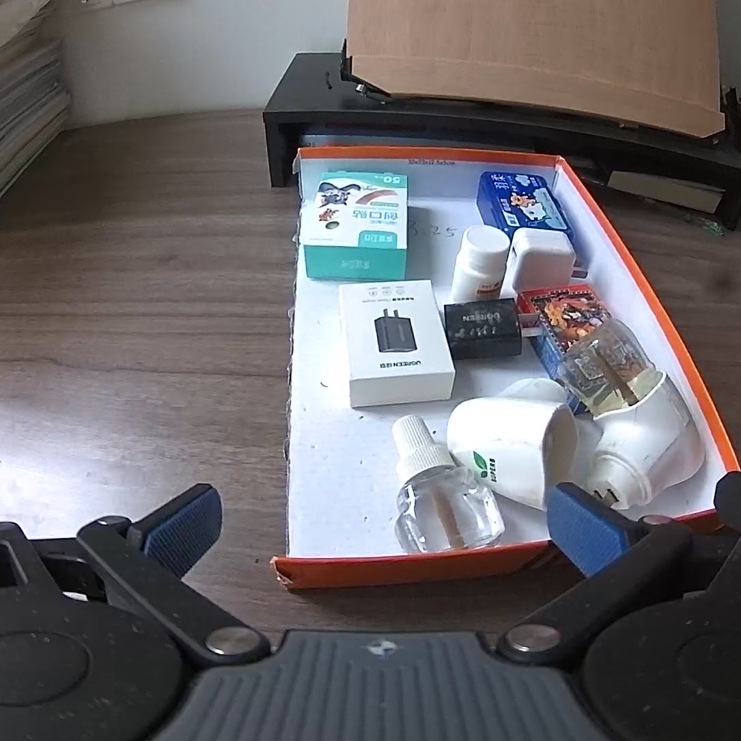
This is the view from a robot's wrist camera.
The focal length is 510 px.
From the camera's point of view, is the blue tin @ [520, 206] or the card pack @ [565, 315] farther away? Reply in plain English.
Of the card pack @ [565, 315] and the blue tin @ [520, 206], the one farther from the camera is the blue tin.
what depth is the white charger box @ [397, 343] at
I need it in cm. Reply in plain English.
The estimated depth of the white charger box @ [397, 343] from the camera is 28.2 cm.
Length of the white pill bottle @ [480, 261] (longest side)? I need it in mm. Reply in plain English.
The estimated length of the white pill bottle @ [480, 261] is 47 mm.
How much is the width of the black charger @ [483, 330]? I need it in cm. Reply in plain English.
Width-wise, the black charger @ [483, 330] comes in at 4.4 cm.
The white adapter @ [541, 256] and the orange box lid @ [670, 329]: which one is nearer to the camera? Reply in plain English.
In the comparison between the white adapter @ [541, 256] and the orange box lid @ [670, 329], the closer to the camera is the orange box lid.
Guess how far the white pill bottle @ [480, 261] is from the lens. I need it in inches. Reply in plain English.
Relative to the camera, the white pill bottle @ [480, 261] sits at a depth of 11.7 in.
